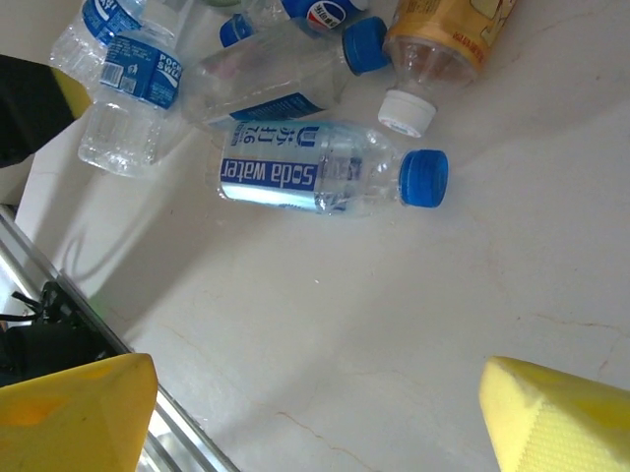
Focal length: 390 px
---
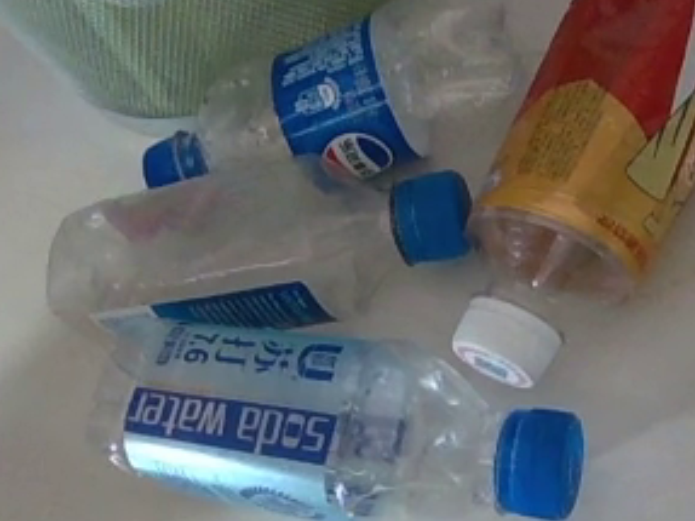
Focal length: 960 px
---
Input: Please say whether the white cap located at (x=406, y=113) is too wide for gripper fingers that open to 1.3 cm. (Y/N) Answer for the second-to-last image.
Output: Y
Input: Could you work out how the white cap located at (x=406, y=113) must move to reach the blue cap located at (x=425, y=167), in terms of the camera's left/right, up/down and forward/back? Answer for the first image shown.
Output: 0.7 cm right, 3.3 cm down, 1.2 cm back
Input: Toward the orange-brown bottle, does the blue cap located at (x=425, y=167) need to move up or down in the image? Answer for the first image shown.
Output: up
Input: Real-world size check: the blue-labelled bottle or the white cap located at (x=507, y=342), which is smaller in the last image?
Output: the white cap
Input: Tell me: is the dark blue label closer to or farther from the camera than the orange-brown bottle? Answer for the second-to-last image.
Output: farther
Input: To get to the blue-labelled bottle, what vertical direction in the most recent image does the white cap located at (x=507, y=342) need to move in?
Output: down
